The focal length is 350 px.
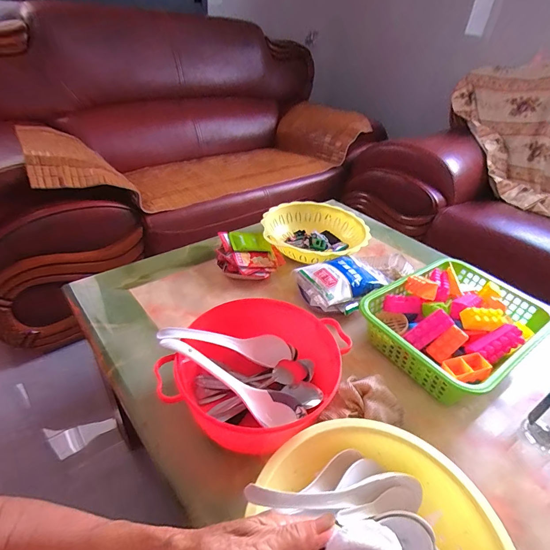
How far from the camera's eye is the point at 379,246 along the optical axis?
2.898 ft

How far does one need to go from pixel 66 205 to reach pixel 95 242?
0.148 meters

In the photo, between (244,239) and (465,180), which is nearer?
(244,239)

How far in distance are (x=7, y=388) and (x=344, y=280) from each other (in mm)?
1081

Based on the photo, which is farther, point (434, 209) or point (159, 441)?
point (434, 209)

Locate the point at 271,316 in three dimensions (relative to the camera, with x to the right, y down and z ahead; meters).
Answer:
(-0.006, 0.067, 0.551)

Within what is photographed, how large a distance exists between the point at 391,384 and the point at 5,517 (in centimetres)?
49.1

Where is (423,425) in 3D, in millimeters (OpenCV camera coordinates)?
(215, 218, 501)

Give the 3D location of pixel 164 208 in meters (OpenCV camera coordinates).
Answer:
(-0.366, -0.221, 1.146)

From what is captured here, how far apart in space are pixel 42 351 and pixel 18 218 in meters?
0.484

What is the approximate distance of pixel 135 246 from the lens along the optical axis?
1124 mm

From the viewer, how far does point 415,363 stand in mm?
523

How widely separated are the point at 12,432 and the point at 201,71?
65.08 inches

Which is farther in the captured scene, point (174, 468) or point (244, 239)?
point (244, 239)

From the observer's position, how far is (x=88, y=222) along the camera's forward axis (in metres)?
1.018

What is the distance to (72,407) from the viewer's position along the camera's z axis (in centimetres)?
104.5

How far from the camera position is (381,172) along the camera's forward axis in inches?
57.35

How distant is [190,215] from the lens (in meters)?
1.194

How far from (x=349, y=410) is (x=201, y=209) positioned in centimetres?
92.9

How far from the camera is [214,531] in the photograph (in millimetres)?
243

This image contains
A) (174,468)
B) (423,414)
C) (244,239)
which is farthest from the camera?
(244,239)

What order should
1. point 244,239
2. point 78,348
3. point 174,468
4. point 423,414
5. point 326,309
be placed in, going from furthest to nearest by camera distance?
point 78,348
point 244,239
point 326,309
point 423,414
point 174,468

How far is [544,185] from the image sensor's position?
4.507 ft
